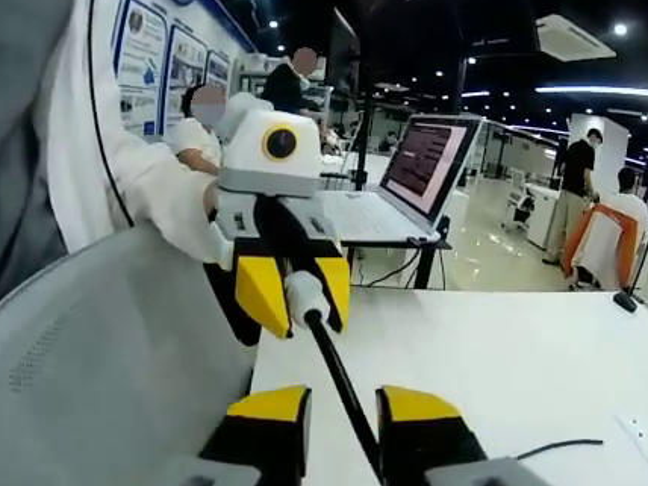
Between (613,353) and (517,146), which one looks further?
(517,146)

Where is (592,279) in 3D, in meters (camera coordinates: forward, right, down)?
(2.039, 2.322, 0.312)

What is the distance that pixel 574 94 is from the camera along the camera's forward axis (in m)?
3.737

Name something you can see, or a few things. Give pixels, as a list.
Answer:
- cable (341, 385)

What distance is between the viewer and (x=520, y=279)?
8.321 ft

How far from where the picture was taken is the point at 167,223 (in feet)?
0.941

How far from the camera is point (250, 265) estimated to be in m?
0.177

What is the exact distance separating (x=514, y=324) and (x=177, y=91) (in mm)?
2919

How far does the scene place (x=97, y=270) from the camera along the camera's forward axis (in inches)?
9.02

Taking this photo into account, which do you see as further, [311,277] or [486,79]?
[486,79]

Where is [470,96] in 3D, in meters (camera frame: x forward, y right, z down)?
(4.717, 2.490, -2.579)

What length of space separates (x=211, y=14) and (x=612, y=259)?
4437 millimetres

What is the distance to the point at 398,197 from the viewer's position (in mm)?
746

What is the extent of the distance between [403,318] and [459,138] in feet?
1.213

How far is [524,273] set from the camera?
267.7cm

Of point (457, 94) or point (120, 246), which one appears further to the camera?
point (457, 94)

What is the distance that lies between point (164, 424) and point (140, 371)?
2.32 inches

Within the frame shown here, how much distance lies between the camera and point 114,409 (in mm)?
203
